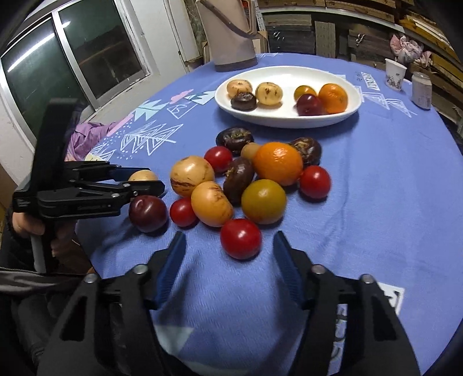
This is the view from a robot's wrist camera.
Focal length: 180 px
How wide is the red tomato at column 240, row 235, so I know how far to open the claw? (in cm) Answer: My estimate is 3.0 cm.
1 cm wide hole, the yellow-green fruit at column 264, row 199 pass or not Answer: No.
Which is further off, the red tomato at column 240, row 235 or the white oval dish at column 288, row 77? Answer: The white oval dish is more distant.
